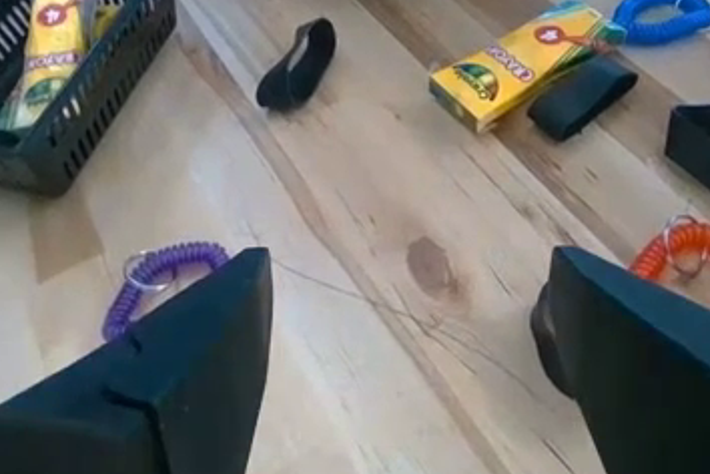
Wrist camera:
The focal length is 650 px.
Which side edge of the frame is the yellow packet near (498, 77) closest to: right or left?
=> right
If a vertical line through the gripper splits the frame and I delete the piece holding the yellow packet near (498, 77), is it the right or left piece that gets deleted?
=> right
